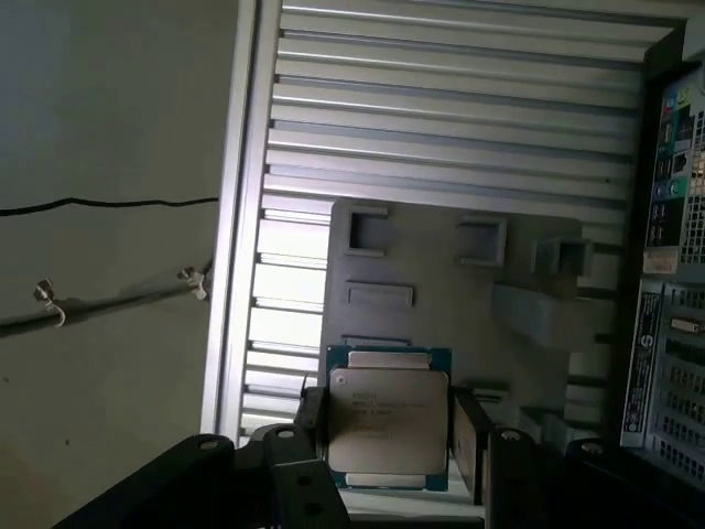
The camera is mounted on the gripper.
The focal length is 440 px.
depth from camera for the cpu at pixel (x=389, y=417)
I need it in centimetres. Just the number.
15.6
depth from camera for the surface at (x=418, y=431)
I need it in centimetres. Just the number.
15.6
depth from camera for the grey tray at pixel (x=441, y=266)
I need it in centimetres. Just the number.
37.6
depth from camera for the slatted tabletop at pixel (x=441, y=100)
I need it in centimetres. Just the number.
37.8
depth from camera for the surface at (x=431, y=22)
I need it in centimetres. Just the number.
37.5
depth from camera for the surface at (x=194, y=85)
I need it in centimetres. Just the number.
121.2
